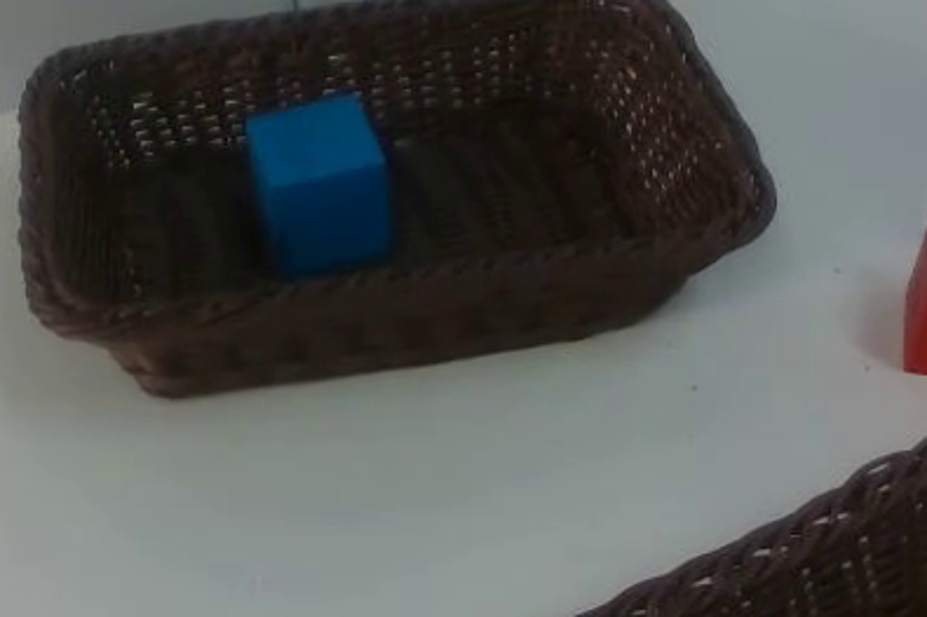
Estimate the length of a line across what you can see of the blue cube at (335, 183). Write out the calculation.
Physical span ≈ 5.3 cm
Opposite edges: (259, 200), (385, 173)
Apparent span = sqrt((385 - 259)^2 + (200 - 173)^2) = 129 px
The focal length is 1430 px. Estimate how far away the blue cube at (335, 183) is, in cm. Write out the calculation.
Distance from the camera = focal length * physical span / apparent span = 1430 * 5.3 / 129 = 58.8 cm
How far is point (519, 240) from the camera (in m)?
0.630
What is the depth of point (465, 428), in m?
0.578
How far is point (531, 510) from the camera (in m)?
0.547
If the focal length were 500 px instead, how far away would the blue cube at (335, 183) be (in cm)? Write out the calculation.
Distance from the camera = focal length * physical span / apparent span = 500 * 5.3 / 129 = 20.5 cm
